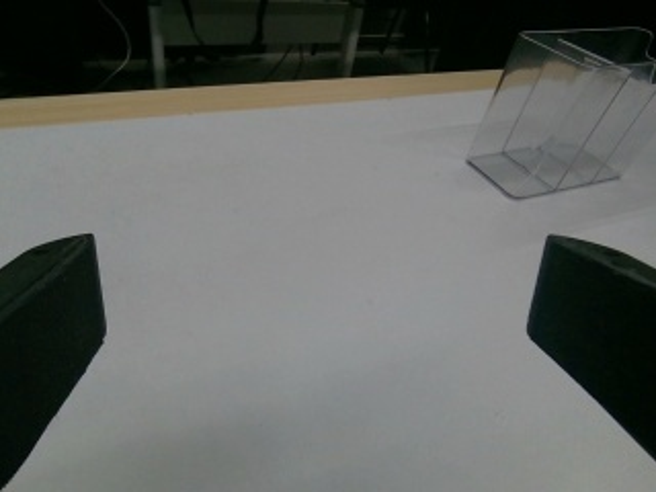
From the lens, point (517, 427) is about 208 mm away.
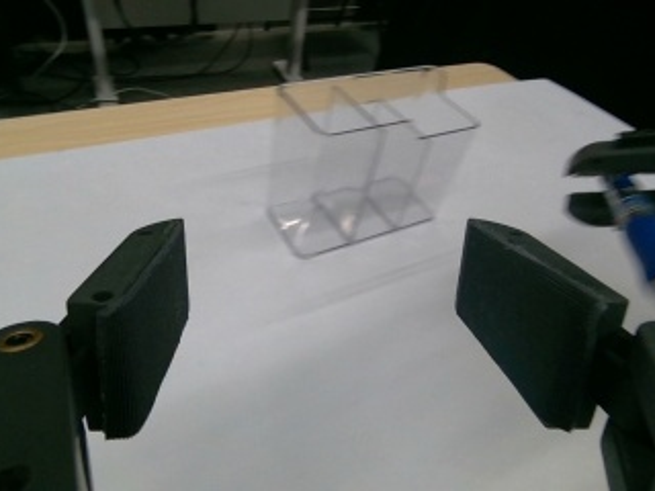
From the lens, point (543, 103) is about 558 mm away.
